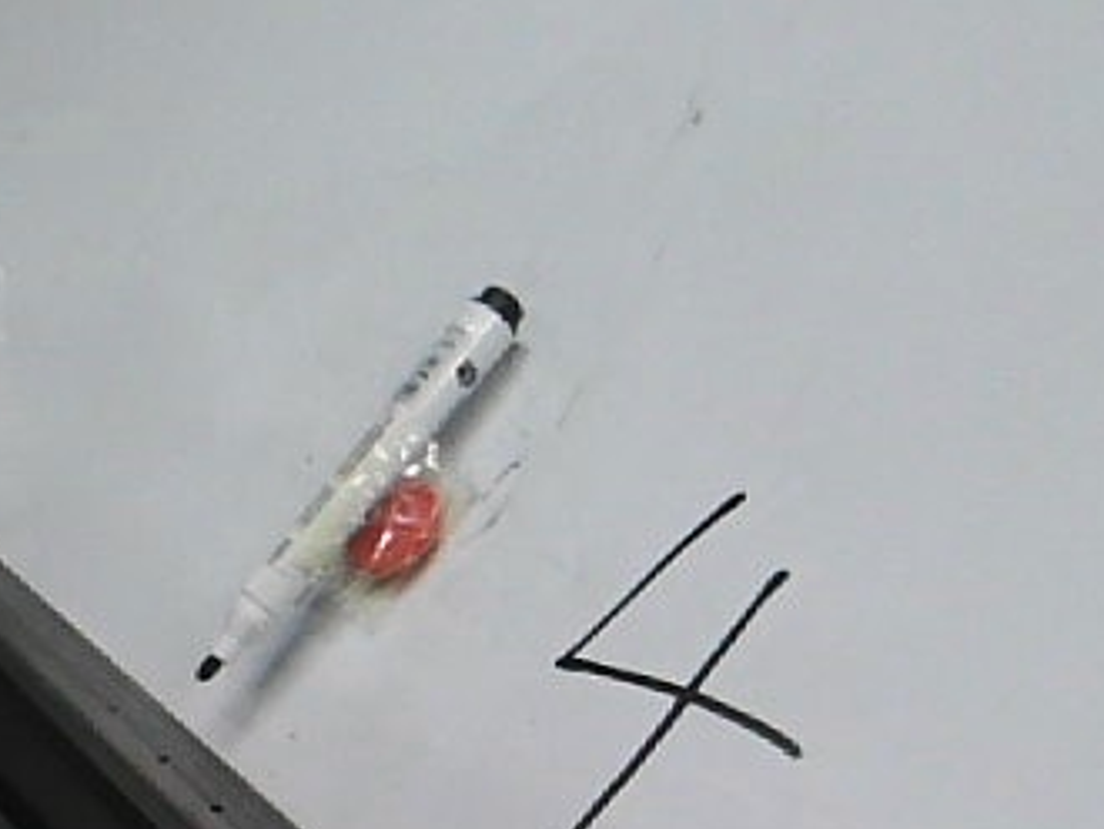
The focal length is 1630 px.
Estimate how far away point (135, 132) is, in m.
0.647
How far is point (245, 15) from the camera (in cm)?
63.3
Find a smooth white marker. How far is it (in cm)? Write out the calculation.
Position in the image: (460, 366)
Opposite edges: (210, 676), (510, 299)
Size in pixels = √((510 - 210)² + (676 - 299)²) = 482 px
Real size ≈ 13.4 cm
Distance = focal length · real size / size in pixels = 1630 · 13.4 / 482 = 45.3 cm
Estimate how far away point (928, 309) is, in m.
0.366
